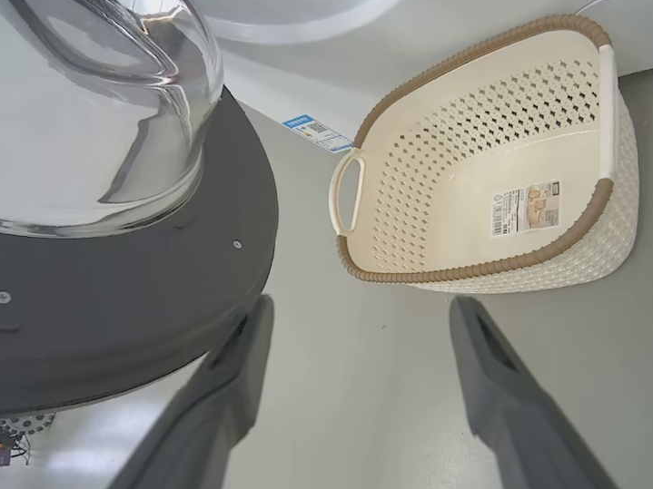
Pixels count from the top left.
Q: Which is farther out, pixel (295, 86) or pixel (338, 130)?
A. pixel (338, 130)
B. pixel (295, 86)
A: A. pixel (338, 130)
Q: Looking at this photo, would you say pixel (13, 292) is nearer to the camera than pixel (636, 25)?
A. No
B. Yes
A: B. Yes
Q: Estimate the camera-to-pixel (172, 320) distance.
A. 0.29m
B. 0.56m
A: A. 0.29m
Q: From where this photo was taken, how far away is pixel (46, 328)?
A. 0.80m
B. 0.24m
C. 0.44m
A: B. 0.24m
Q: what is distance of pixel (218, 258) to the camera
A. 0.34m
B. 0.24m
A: A. 0.34m
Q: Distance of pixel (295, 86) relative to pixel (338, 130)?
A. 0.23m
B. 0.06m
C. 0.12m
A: C. 0.12m
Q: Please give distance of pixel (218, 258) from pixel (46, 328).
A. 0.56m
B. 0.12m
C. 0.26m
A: B. 0.12m
